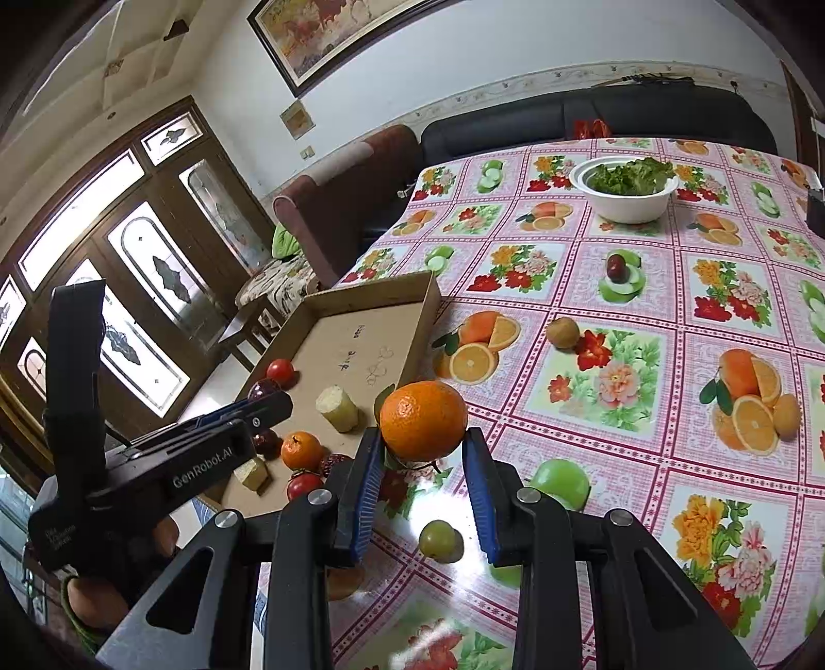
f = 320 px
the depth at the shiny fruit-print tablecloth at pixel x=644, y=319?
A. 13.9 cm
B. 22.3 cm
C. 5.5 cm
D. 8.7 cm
B
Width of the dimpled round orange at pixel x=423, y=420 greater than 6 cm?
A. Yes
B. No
B
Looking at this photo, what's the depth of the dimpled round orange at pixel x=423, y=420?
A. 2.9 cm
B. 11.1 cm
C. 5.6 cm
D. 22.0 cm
B
